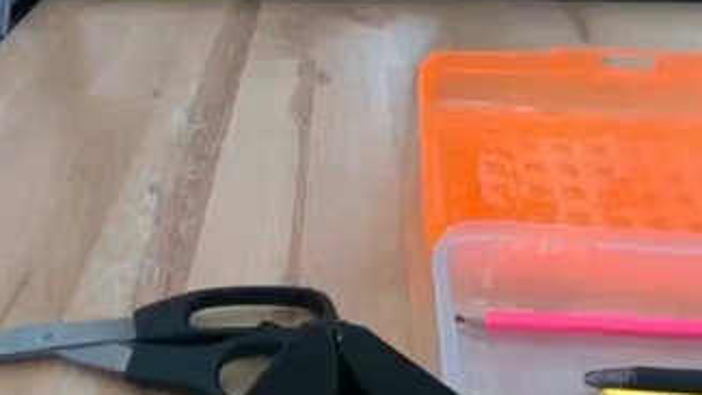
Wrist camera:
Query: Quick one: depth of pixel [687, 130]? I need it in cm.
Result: 38.8 cm
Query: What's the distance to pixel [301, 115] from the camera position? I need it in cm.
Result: 40.8 cm
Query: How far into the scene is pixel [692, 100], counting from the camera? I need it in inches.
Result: 15.1 in
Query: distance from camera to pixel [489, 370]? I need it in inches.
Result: 10.1 in
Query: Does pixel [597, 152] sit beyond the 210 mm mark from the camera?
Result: yes
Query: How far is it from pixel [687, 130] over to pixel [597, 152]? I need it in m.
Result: 0.050 m
